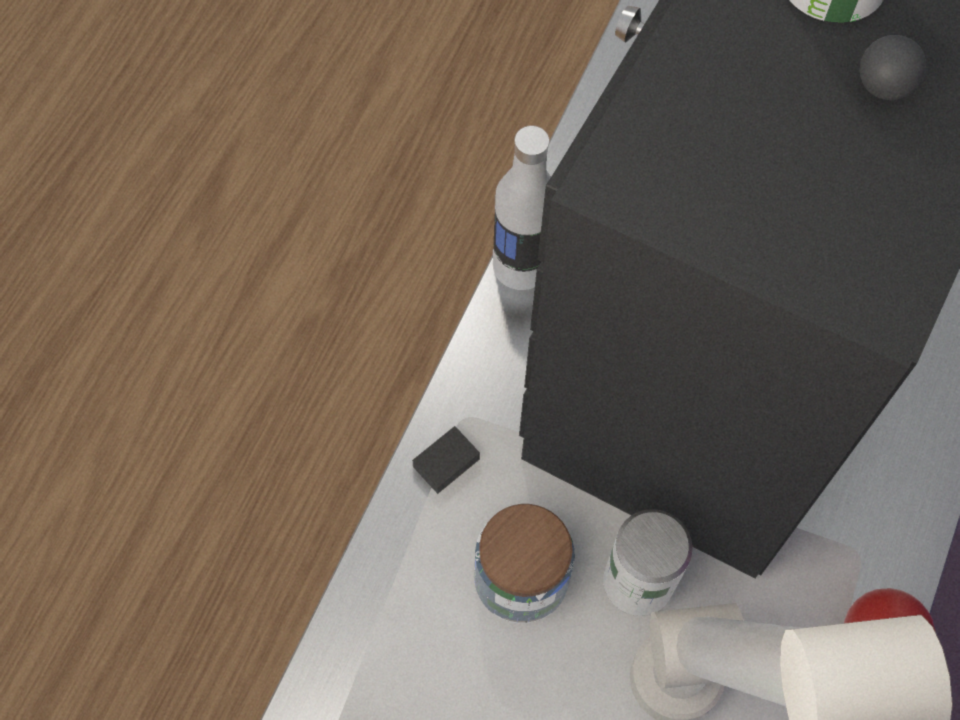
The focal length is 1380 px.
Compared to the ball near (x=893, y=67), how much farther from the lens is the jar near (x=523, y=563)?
Roughly 29 cm
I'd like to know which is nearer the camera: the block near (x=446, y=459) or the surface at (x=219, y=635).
The block near (x=446, y=459)
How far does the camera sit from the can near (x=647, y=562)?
Roughly 117 cm
